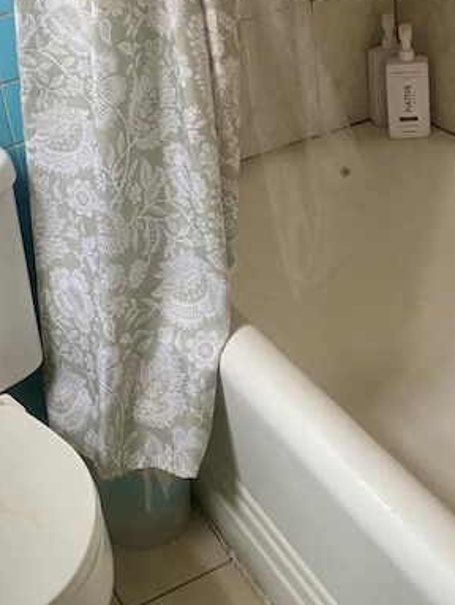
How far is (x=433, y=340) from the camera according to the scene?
2.02m

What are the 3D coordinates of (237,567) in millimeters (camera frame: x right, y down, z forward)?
(19, 483, 1885)

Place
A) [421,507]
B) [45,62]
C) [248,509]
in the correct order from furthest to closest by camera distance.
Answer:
[248,509]
[45,62]
[421,507]

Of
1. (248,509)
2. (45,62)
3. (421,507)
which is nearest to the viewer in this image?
(421,507)

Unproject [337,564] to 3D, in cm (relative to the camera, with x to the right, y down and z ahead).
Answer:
(15, 36, 143)

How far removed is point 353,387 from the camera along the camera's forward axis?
6.51ft

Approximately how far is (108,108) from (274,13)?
0.36 meters

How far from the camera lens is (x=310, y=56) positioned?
1694 millimetres

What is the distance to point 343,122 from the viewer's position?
181cm

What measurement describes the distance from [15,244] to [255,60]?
51 centimetres

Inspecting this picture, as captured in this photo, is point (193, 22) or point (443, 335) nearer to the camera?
point (193, 22)

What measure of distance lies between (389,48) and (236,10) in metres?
0.77

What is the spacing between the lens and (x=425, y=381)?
1.98 meters

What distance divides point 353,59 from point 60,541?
1.19 metres

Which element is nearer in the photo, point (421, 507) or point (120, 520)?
point (421, 507)

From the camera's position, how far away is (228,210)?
1.52 m

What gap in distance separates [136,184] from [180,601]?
792 mm

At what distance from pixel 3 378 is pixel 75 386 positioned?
13cm

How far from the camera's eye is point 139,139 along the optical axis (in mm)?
1449

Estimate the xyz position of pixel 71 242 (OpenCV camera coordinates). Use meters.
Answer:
(-0.25, -0.10, 1.59)

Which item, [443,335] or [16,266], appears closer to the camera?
[16,266]

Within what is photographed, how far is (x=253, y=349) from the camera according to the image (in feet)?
5.13

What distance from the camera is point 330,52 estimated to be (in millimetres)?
2051
